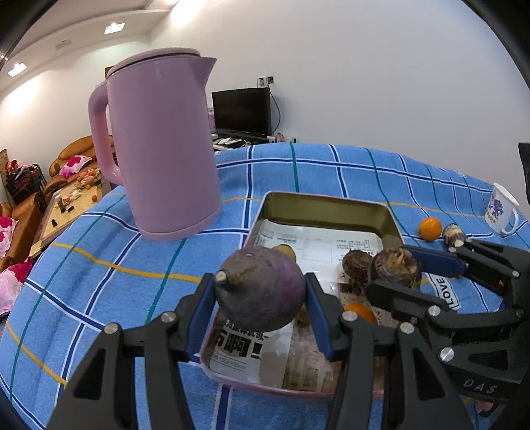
### How wide must the gripper open to fit around the purple fruit at pixel [260, 285], in centimetres? A rough figure will do.
About 5 cm.

### Tell me the distance between the camera and the orange at pixel [429, 229]. In centimetres, please. A rough figure will do.
About 21 cm.

### In terms of distance to the camera, which is greater: the tall pink kettle or the purple fruit at pixel [260, 285]?
The tall pink kettle.

### how far away is the blue checked cloth from the camera in this shot
In centimetres, please. A rough figure will do.
About 18 cm.

